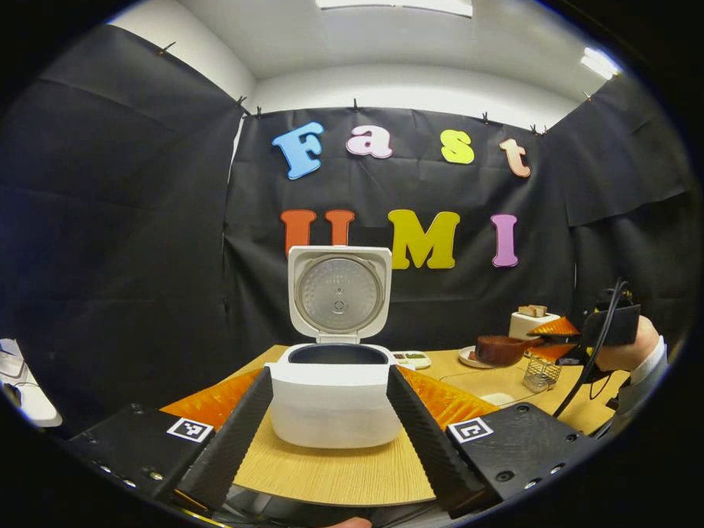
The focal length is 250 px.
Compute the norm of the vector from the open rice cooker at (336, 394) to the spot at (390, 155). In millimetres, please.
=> 1186 millimetres
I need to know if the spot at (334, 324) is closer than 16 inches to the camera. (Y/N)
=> N
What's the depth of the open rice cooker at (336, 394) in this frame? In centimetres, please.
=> 28.5 centimetres
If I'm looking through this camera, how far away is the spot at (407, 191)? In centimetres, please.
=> 111.9 centimetres
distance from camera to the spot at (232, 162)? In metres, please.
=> 1.069 metres
